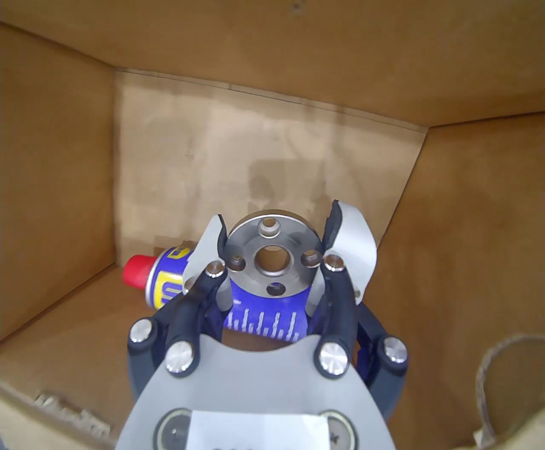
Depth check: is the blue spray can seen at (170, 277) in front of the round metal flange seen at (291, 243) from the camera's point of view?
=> no
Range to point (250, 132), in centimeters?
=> 18.5 centimeters
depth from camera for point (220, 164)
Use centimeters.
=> 19.7 centimeters
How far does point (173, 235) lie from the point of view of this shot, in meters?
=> 0.226 meters
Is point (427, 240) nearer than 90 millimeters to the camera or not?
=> no
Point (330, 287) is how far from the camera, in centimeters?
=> 7.2 centimeters
